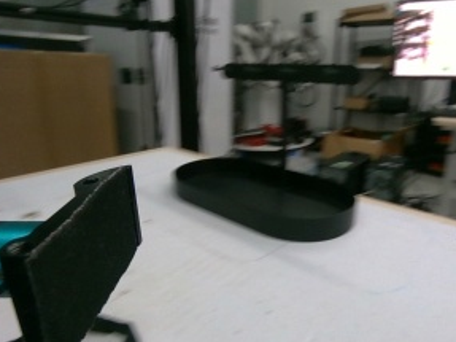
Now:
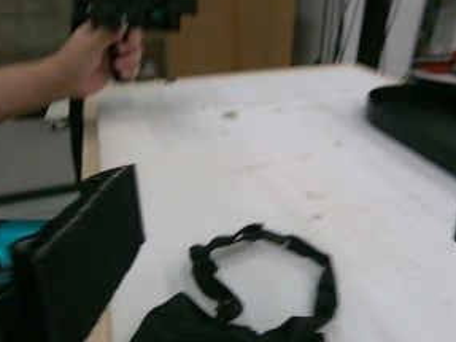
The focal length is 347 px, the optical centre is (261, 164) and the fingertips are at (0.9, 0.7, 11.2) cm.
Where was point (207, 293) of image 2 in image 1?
out of view
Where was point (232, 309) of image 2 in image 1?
out of view
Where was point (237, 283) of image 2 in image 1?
out of view
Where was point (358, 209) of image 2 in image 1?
[164, 275]
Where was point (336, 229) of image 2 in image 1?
[142, 299]
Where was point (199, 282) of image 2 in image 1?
out of view
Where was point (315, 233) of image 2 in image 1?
[121, 307]
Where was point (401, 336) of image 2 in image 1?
out of view
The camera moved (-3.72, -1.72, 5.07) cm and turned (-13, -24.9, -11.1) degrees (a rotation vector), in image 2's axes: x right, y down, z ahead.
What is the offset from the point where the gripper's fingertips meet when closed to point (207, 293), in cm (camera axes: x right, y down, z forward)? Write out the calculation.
Match in image 1: out of view, so can't triangulate
Depth by eye ≈ 20.7 cm
Right of the camera = (x - centre x) × depth / focal length = (207 - 261) × 20.7 / 347 = -3.2 cm
Down from the camera = (y - centre y) × depth / focal length = (293 - 164) × 20.7 / 347 = 7.7 cm
Offset = (right, down, depth) - fingertips = (-3.2, 7.7, 20.7) - (0.9, 0.7, 11.2) = (-4.1, 7.0, 9.5) cm
Would closing now pinch that exact spot? no
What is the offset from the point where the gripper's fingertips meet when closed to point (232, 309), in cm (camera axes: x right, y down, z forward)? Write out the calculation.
Match in image 1: out of view, so can't triangulate
Depth by eye ≈ 19.2 cm
Right of the camera = (x - centre x) × depth / focal length = (232 - 261) × 19.2 / 347 = -1.6 cm
Down from the camera = (y - centre y) × depth / focal length = (309 - 164) × 19.2 / 347 = 8.0 cm
Offset = (right, down, depth) - fingertips = (-1.6, 8.0, 19.2) - (0.9, 0.7, 11.2) = (-2.5, 7.3, 8.0) cm
Would closing now pinch that exact spot? no
